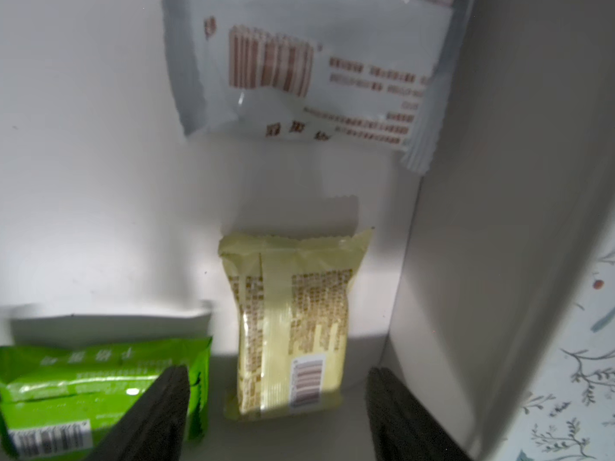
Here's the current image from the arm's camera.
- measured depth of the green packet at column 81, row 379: 9.7cm.
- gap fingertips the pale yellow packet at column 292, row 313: 2.1cm.
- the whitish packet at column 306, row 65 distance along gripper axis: 1.8cm.
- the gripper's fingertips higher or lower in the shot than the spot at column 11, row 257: Lower.
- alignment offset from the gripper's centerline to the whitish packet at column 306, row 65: 0.5cm to the right, then 8.7cm up.
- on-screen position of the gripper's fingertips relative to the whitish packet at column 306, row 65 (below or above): Below.
